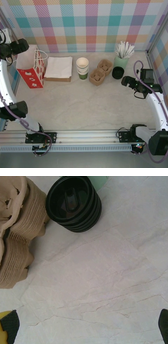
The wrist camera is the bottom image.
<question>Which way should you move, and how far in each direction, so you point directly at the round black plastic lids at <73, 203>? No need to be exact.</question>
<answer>1 in left; 2 in up</answer>
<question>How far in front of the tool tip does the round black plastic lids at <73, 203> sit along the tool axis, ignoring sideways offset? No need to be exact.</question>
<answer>8 in</answer>
